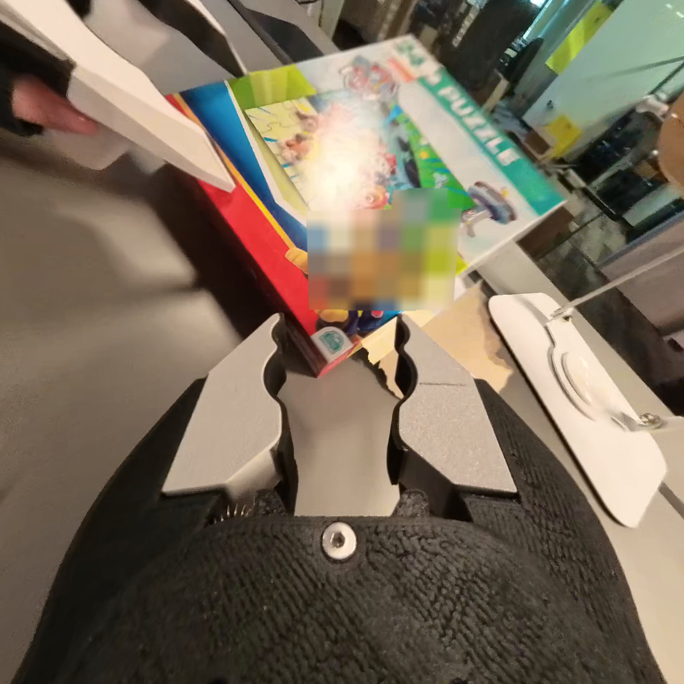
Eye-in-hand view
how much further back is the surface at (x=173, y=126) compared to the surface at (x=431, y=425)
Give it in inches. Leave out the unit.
1.8
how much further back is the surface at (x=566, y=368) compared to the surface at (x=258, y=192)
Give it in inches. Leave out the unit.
5.3
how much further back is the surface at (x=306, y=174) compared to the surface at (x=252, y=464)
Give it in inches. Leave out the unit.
3.9
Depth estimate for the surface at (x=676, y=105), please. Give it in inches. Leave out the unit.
8.0
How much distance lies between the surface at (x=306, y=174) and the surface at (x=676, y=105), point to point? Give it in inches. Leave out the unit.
10.6
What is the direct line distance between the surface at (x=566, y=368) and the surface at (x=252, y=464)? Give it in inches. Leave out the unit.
13.2
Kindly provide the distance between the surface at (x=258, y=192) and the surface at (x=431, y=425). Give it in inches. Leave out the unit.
5.9
